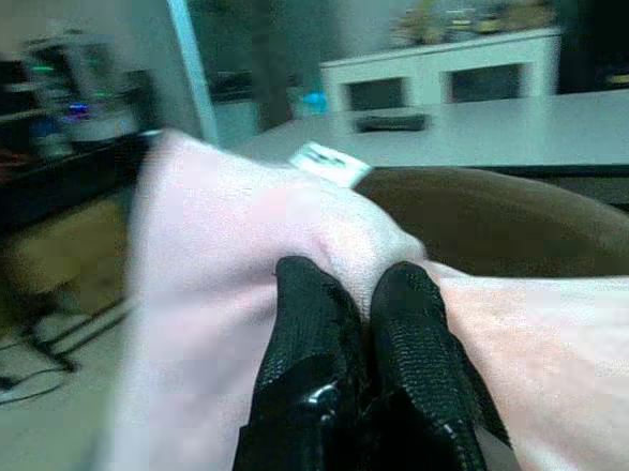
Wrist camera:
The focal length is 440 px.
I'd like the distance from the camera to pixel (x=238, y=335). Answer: Approx. 114 millimetres
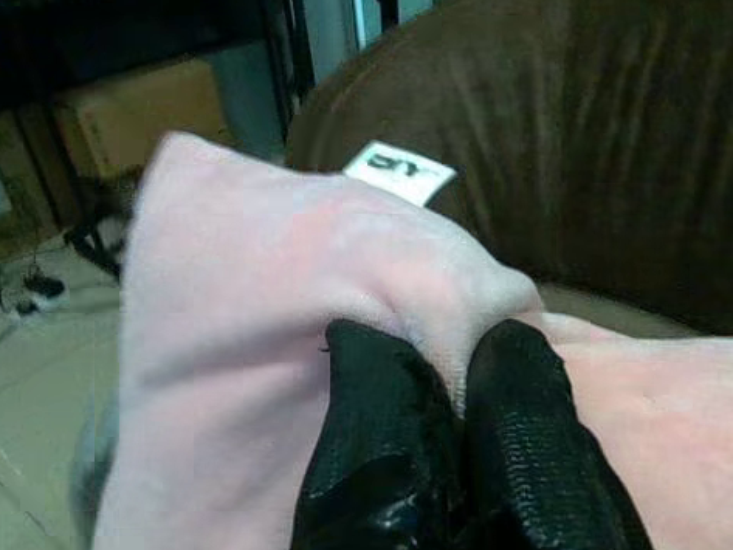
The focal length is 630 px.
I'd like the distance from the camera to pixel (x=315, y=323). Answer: Approx. 107 millimetres
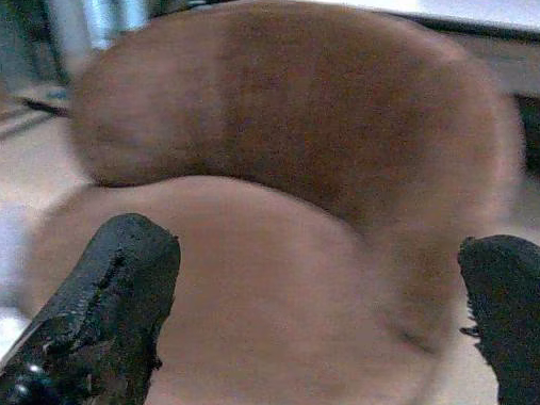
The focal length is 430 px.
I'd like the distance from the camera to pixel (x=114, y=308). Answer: Approx. 69 millimetres
